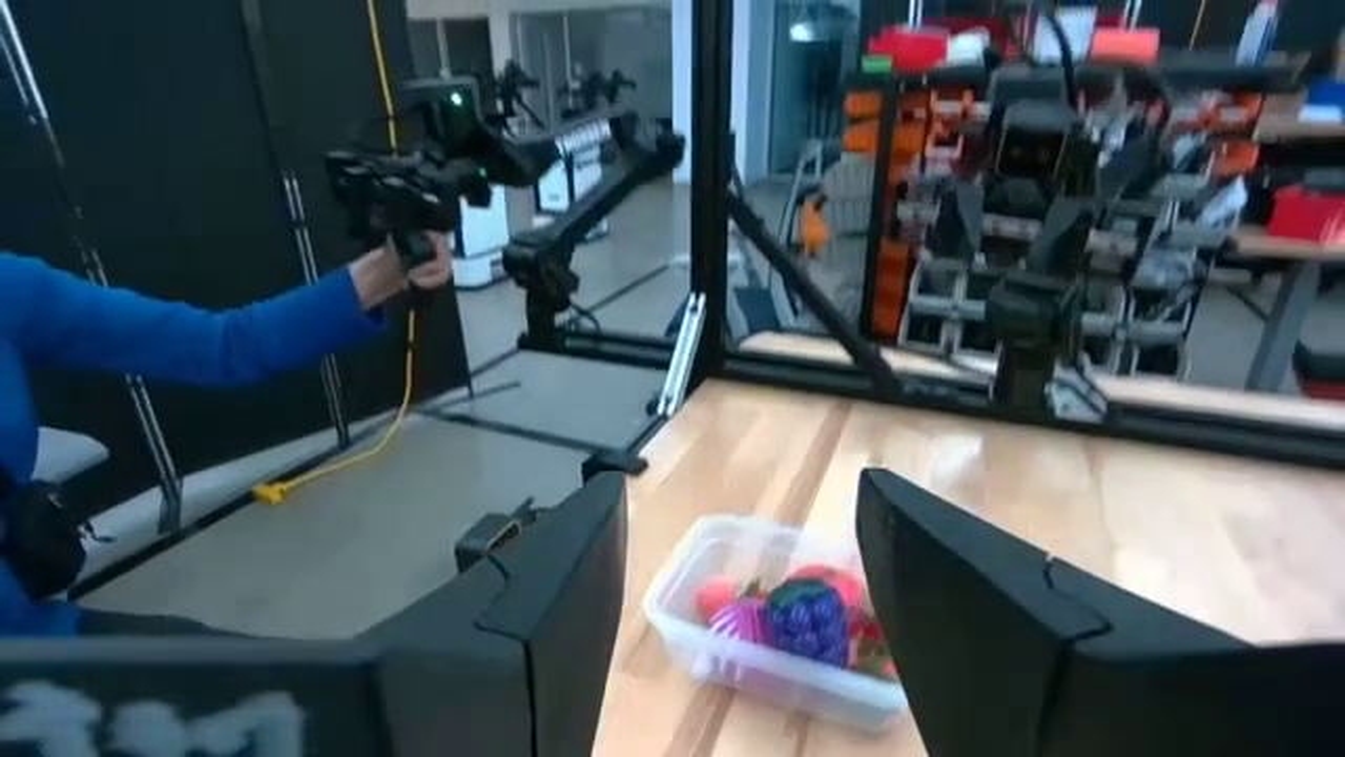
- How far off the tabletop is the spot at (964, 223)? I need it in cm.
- 24 centimetres
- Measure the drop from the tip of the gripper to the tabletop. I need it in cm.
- 29 centimetres
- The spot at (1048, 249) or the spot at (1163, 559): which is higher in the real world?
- the spot at (1048, 249)
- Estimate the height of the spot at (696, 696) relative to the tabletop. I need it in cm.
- 0 centimetres
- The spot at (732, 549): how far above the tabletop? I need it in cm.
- 4 centimetres
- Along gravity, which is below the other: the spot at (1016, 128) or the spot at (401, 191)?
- the spot at (401, 191)
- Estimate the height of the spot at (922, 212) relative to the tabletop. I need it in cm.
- 24 centimetres
